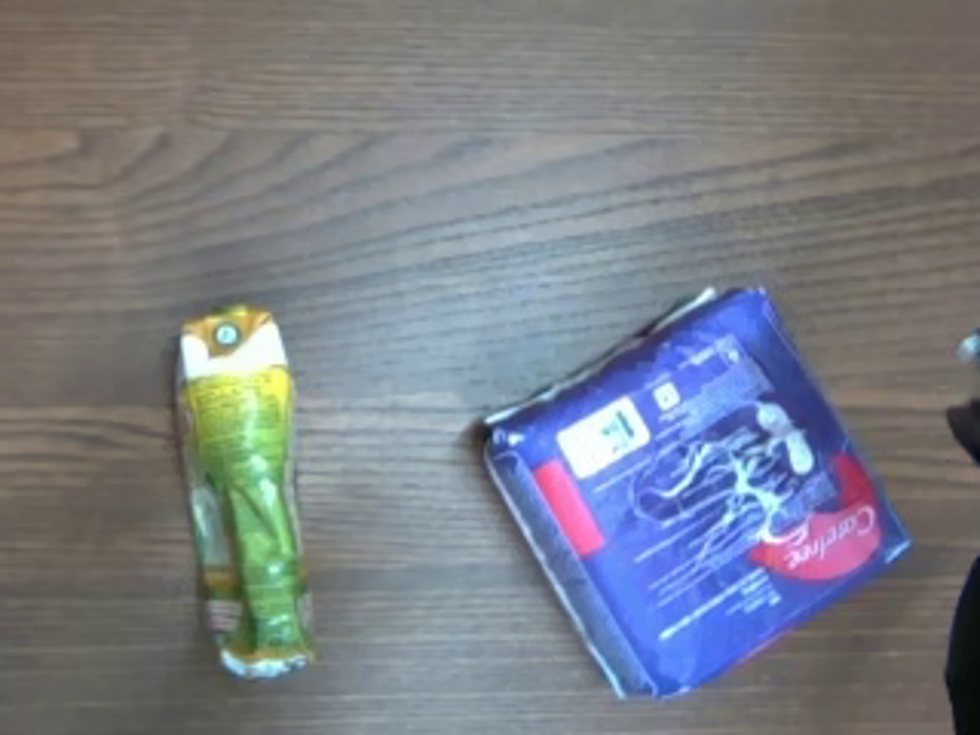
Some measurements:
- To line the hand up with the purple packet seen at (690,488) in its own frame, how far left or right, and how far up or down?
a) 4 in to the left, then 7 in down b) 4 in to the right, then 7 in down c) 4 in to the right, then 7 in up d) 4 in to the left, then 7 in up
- b) 4 in to the right, then 7 in down
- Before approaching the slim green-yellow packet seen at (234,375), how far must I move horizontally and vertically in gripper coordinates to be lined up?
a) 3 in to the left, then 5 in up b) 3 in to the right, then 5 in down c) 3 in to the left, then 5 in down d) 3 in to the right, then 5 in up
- c) 3 in to the left, then 5 in down
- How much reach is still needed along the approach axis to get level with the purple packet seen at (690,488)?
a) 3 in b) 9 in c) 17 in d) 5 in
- b) 9 in
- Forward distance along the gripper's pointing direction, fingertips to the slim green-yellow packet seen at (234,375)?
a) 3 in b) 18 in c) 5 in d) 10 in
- d) 10 in
